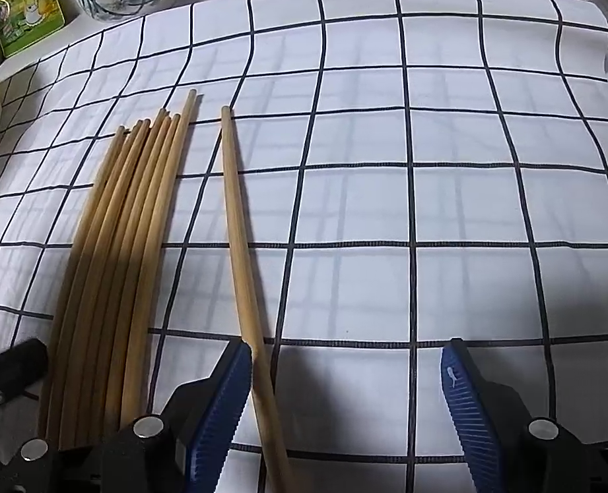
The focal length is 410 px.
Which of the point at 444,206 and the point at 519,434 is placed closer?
the point at 519,434

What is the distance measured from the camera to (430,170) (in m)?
0.166

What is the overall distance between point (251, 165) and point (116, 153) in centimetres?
8.5

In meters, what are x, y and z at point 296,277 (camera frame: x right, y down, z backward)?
(-0.003, 0.012, -0.153)

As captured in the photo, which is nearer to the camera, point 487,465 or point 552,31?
point 487,465

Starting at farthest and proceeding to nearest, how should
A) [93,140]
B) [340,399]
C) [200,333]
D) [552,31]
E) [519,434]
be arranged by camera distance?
[93,140], [552,31], [200,333], [340,399], [519,434]

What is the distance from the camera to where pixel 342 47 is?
22.3 cm

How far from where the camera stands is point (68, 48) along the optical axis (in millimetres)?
289

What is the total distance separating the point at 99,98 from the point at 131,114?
0.169 ft

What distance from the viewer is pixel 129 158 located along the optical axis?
0.661 feet

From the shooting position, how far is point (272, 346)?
141mm

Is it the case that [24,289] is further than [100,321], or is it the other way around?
[24,289]

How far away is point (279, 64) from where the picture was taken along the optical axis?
22.9 centimetres

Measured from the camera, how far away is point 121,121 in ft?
0.762

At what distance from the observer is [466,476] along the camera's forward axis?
0.340 feet

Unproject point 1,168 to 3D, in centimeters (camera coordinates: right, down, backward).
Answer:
(-23.5, -6.0, -24.5)

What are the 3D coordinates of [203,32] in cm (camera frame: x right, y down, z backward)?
(-7.2, -14.7, -24.7)

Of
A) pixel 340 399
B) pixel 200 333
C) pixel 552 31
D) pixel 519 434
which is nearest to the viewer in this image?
pixel 519 434

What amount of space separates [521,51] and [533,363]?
0.179 meters

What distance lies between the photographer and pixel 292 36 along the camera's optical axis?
232mm

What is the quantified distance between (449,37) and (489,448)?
0.218 metres

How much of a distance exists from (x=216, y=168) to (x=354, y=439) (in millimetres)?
137

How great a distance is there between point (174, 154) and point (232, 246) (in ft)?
0.227
